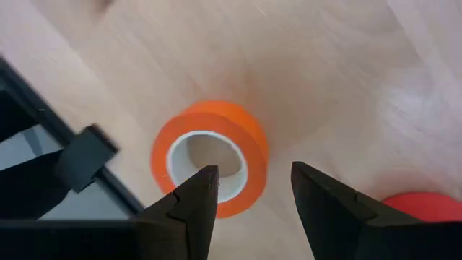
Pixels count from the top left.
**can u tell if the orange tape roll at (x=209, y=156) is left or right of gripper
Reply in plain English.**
Left, as far as I can tell.

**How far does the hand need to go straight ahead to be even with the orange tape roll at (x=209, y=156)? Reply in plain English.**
Something like 3.7 cm.

